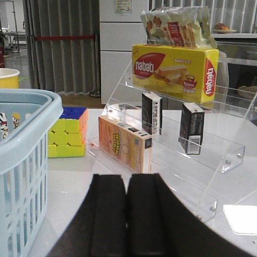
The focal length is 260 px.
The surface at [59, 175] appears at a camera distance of 515 millimetres.
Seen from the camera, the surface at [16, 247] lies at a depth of 279 millimetres.
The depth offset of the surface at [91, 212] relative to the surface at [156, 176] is -24 millimetres.
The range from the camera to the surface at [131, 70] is 590 millimetres.
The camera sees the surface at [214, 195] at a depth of 462 millimetres.
